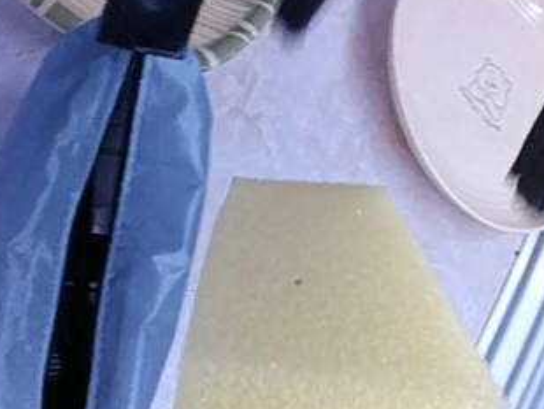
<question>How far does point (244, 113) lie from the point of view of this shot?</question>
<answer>323 millimetres</answer>
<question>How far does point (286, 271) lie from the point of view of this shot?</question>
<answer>76 millimetres</answer>
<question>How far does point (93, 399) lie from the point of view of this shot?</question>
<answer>191 millimetres</answer>
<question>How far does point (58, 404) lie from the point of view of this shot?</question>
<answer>191 millimetres</answer>
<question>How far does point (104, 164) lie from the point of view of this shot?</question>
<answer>197 millimetres</answer>
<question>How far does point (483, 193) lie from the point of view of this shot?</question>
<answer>386 millimetres</answer>
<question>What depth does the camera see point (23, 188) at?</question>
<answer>185 millimetres</answer>
